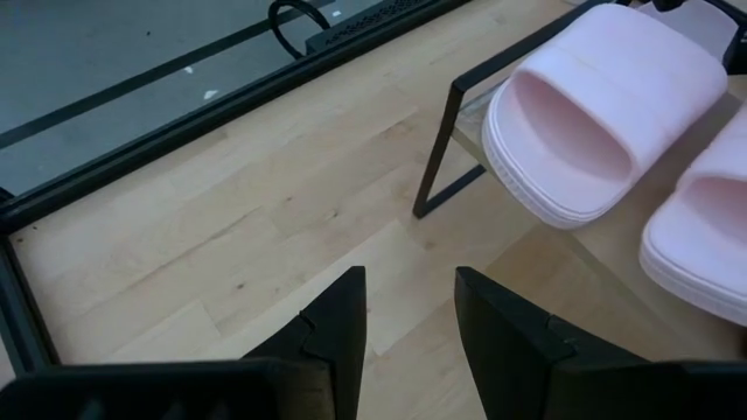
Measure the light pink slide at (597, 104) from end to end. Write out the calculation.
Real size ~ 13.4 cm
Opposite edges: (511, 192), (671, 29)
Size in pixels = sqrt((671 - 511)**2 + (192 - 29)**2) = 228 px
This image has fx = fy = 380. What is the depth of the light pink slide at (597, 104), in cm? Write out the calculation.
Depth = focal length * real size / size in pixels = 380 * 13.4 / 228 = 22.3 cm
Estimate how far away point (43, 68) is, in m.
1.530
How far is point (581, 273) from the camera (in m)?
0.375
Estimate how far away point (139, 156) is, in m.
0.385
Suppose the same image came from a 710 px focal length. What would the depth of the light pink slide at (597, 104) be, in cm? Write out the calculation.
Depth = focal length * real size / size in pixels = 710 * 13.4 / 228 = 41.7 cm
